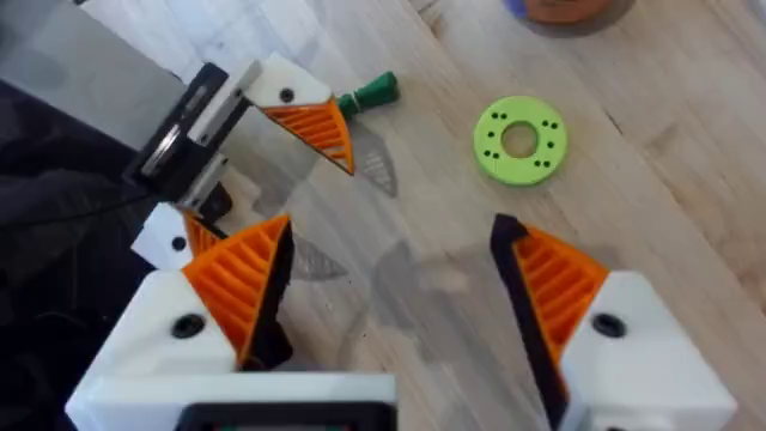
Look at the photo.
width of the lime-green disc located at (520, 109) in scene	8.7 cm.
